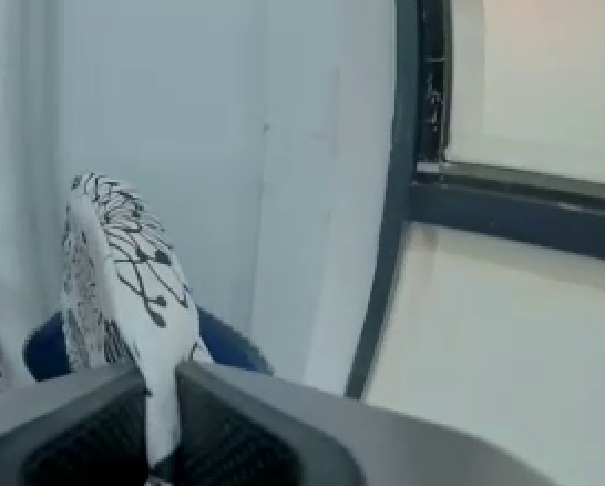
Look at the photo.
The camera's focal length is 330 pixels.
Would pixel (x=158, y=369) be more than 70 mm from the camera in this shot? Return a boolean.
True
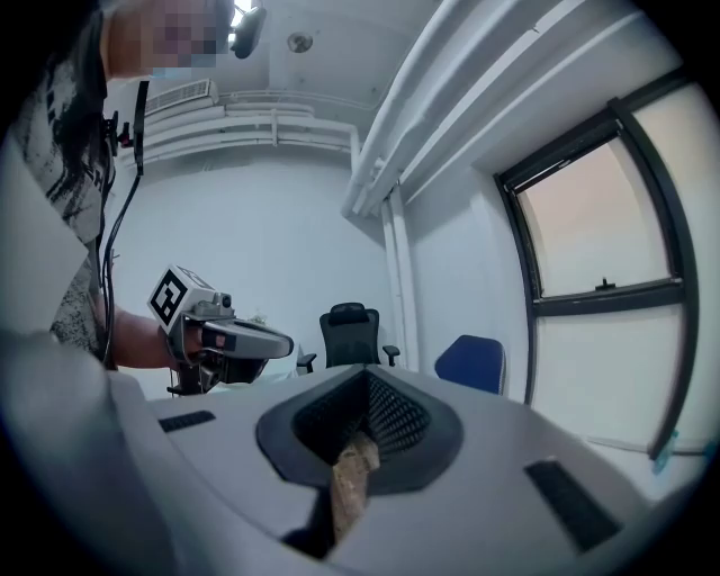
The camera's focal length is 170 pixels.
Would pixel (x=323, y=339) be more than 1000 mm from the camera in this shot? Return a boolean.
True
